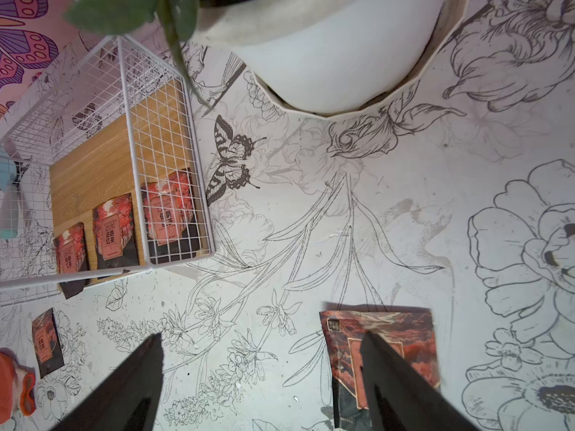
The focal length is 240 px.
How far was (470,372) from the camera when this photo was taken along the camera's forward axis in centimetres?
17.7

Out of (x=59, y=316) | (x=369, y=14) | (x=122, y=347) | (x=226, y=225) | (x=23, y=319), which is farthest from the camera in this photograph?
(x=23, y=319)

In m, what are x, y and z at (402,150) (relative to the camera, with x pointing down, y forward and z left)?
(-0.045, 0.192, -0.085)

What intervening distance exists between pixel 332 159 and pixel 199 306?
0.643 ft

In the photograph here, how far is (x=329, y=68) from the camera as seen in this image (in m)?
0.130

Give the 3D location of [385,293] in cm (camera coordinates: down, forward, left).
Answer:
(5.5, 19.5, -7.3)

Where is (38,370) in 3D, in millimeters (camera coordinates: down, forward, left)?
(249, 377, 427)

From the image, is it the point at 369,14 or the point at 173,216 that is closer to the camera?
the point at 369,14

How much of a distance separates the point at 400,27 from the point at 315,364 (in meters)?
0.224

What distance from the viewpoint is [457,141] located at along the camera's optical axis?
181mm

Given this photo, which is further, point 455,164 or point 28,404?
point 28,404

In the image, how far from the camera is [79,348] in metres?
0.336

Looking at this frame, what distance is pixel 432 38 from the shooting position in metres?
0.180

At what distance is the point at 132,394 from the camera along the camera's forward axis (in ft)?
0.232

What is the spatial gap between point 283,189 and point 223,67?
143mm

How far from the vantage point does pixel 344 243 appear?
20.6 centimetres

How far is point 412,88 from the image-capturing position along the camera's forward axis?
19.0 cm

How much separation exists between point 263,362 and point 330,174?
17.2cm

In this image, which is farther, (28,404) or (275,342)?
(28,404)

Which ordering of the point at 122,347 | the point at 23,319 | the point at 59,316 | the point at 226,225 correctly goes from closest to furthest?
the point at 226,225 → the point at 122,347 → the point at 59,316 → the point at 23,319

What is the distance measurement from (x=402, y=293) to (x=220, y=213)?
6.89 inches

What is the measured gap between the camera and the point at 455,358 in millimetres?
180
